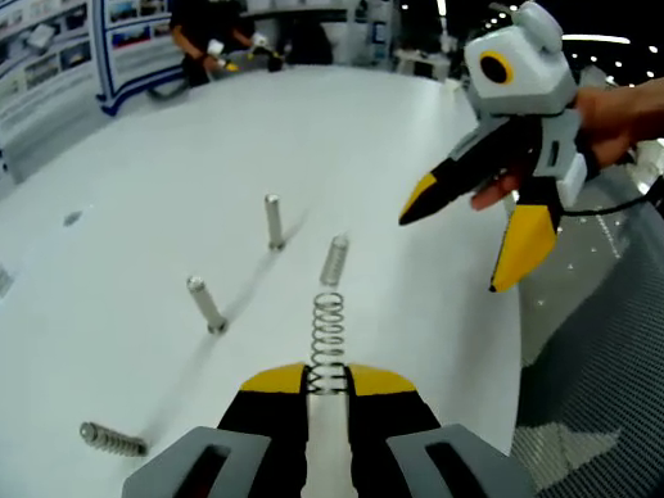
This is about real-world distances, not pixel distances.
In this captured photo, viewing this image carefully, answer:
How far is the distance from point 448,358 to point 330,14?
2.665 m

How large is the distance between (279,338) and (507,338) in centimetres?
19.4

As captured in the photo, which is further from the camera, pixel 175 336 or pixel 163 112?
pixel 163 112

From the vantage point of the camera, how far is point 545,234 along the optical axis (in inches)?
4.22

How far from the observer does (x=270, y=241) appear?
0.256 metres

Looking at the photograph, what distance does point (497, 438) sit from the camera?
0.134 meters

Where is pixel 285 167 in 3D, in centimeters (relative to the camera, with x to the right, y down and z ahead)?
(-6.7, -11.9, 38.2)

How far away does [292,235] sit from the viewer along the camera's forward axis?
27.8 centimetres

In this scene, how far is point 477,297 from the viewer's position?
0.746 ft

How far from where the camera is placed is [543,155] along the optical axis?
12.1 cm

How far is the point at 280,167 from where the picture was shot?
0.384 meters

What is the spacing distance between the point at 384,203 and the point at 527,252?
228mm

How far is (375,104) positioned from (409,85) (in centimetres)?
51.0

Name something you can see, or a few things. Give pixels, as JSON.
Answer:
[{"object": "spring", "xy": [325, 330]}]

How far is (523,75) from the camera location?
11.4 cm

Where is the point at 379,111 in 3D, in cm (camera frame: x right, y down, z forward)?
(12.6, -35.5, 63.4)

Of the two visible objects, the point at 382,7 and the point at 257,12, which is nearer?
the point at 257,12

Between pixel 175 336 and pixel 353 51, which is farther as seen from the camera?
pixel 353 51
